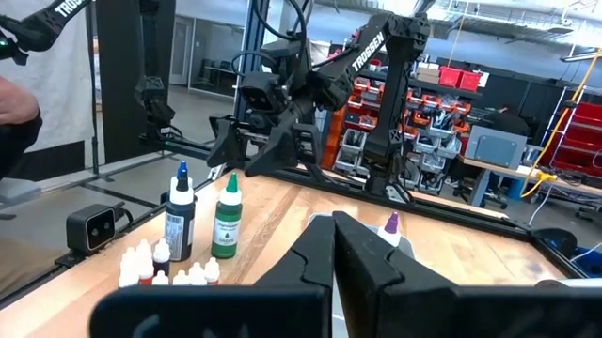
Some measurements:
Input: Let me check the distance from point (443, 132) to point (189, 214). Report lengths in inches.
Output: 81.6 in
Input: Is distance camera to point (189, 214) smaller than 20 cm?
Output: No
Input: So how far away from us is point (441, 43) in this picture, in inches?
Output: The camera is 159.9 in from point (441, 43).
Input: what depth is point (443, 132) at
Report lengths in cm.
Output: Its depth is about 210.0 cm.
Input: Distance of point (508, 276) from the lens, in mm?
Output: Estimated at 524 mm.
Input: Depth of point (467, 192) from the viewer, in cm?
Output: 263.9 cm from the camera.
